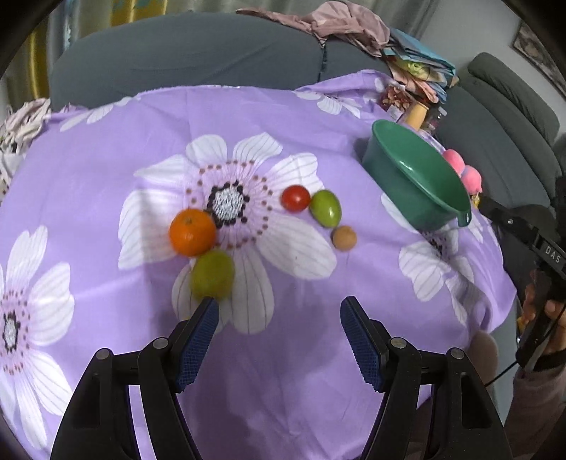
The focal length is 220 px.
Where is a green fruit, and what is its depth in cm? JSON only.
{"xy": [325, 206], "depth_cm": 22.2}
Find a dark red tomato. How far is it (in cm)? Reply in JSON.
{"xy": [295, 197], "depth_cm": 22.5}
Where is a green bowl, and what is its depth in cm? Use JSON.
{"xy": [429, 200], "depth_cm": 21.8}
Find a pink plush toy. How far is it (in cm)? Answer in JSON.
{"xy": [451, 155], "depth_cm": 47.5}
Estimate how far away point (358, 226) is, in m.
0.241
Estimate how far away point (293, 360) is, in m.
0.151
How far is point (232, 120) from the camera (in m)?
0.303
